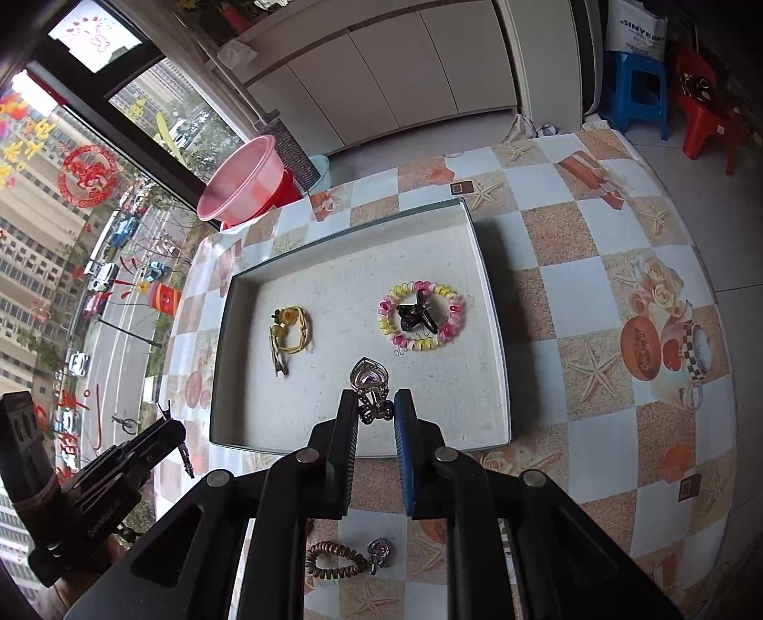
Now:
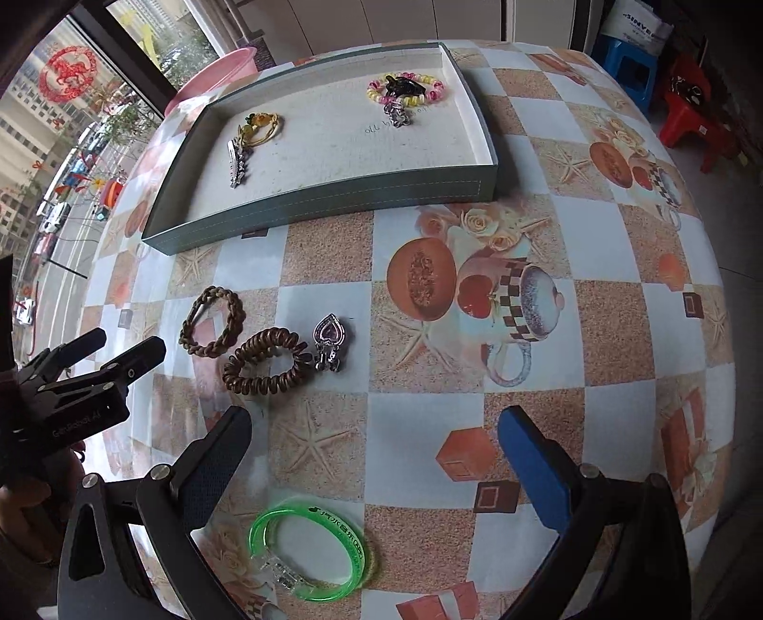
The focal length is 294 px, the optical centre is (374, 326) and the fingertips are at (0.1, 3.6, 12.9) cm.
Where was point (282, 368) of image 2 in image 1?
[346, 564]
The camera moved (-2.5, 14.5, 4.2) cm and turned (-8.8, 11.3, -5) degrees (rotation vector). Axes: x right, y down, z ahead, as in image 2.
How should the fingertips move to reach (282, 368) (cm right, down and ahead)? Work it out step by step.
In image 1: (346, 564)
Lens distortion: too large to triangulate
Depth by eye ≈ 17.6 cm
Right of the camera ≈ -5.7 cm
Down from the camera ≈ 2.6 cm
From the fingertips = (right, down, depth) − fingertips = (-5.7, 2.6, 17.6) − (0.1, 3.6, 12.9) = (-5.8, -1.0, 4.7) cm
Between the fingers? no
